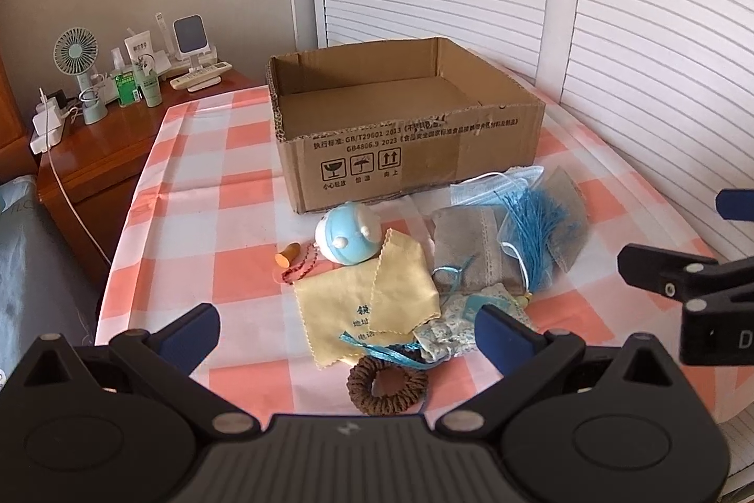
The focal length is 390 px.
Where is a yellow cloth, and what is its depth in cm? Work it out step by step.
Location: (379, 299)
Opposite edges: (303, 321), (429, 274)
Size in the image = √((429 - 303)² + (321 - 274)²) = 134 px
Actual size ≈ 9.6 cm
Distance from the camera = focal length · actual size / size in the image = 390 · 9.6 / 134 = 27.9 cm
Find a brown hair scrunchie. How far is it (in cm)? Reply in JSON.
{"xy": [362, 375], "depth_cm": 21.3}
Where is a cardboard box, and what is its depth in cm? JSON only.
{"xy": [435, 135], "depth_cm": 32.5}
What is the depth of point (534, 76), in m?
0.589
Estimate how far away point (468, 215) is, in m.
0.309
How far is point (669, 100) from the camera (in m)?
0.373
